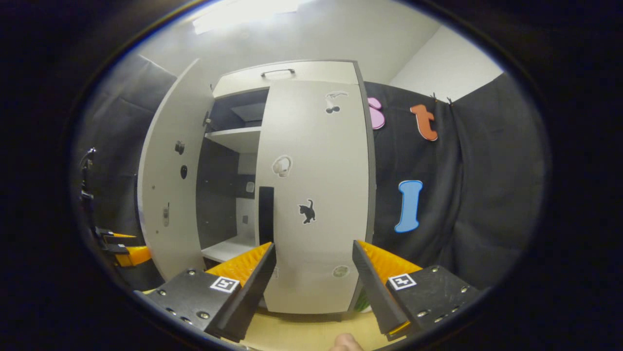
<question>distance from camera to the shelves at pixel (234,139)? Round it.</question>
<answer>I'd estimate 46 centimeters.</answer>
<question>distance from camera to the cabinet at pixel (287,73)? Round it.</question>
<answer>I'd estimate 39 centimeters.</answer>
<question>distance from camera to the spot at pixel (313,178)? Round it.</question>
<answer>I'd estimate 35 centimeters.</answer>
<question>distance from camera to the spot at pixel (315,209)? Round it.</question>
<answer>I'd estimate 34 centimeters.</answer>
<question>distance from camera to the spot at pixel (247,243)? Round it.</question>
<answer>I'd estimate 56 centimeters.</answer>
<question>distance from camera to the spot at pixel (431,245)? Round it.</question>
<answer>I'd estimate 64 centimeters.</answer>
